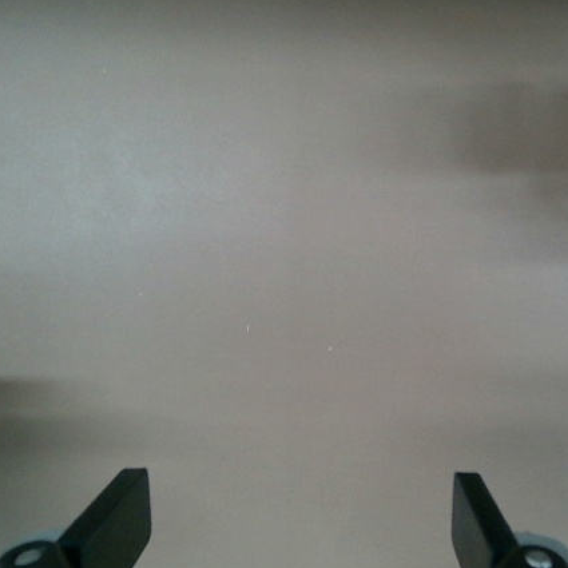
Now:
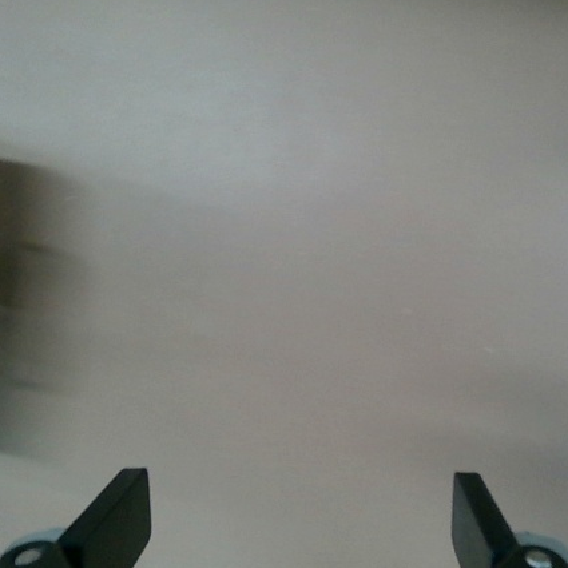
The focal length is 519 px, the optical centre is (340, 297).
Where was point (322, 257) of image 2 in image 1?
[160, 296]
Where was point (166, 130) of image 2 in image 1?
out of view
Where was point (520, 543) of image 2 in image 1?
on the gripper
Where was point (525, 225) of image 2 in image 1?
[335, 231]
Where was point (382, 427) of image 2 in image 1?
[250, 443]
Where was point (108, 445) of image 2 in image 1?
out of view
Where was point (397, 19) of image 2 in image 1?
[181, 70]
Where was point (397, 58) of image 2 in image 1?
[189, 104]
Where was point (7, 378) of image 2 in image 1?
out of view
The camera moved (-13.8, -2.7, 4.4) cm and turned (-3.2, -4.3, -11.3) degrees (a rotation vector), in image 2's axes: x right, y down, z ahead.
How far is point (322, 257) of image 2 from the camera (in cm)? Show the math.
In image 1: (160, 296)
Lens distortion: small
With the camera's turn undone = (160, 296) rotated by (3.2, 4.3, 11.3) degrees = (208, 237)
Shift in x = 208 - 322 = -114 px
Pixels from centre = 208 - 340 = -132 px
Depth = (focal length * move right - pixels from centre * move ahead) / shift = (519 * (-13.8) - (-132) * 4.4) / (-114) = (-7162.2 - (-580.8)) / (-114) = -6581.4 / (-114) = 57.7 cm
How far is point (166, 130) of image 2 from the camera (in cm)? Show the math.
In image 1: out of view, so can't triangulate
Depth ≈ 57.4 cm
